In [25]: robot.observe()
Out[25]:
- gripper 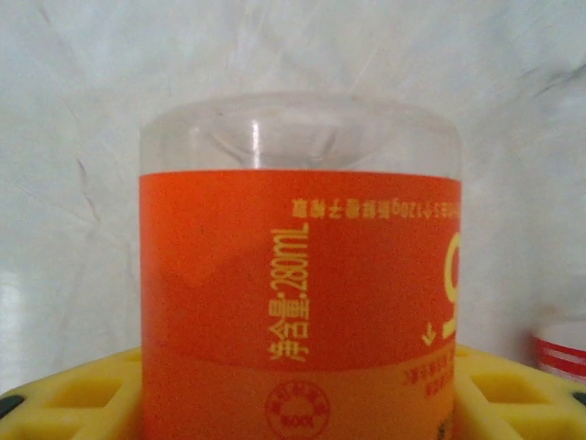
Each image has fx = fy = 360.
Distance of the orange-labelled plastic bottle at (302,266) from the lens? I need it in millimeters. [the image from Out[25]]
51

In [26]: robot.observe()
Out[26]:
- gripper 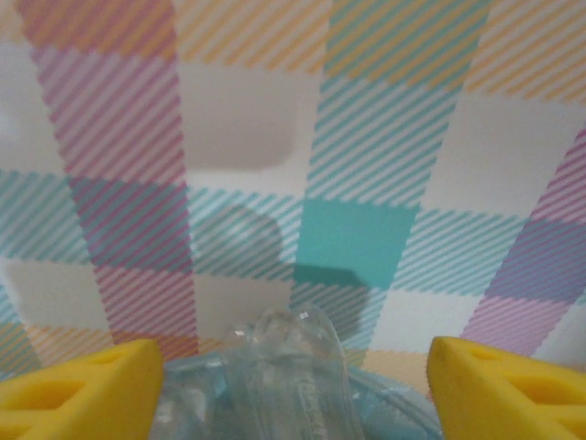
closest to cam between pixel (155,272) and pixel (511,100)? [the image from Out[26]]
pixel (511,100)

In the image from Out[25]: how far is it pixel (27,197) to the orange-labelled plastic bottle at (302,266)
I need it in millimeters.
146

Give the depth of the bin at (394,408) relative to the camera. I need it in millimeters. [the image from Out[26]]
209

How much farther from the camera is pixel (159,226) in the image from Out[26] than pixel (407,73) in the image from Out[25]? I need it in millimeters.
104

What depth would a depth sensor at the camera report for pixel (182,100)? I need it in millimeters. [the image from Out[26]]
228

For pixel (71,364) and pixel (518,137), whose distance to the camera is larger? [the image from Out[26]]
pixel (518,137)

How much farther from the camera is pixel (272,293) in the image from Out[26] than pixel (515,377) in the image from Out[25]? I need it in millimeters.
258

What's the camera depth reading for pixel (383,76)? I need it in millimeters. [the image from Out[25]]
179

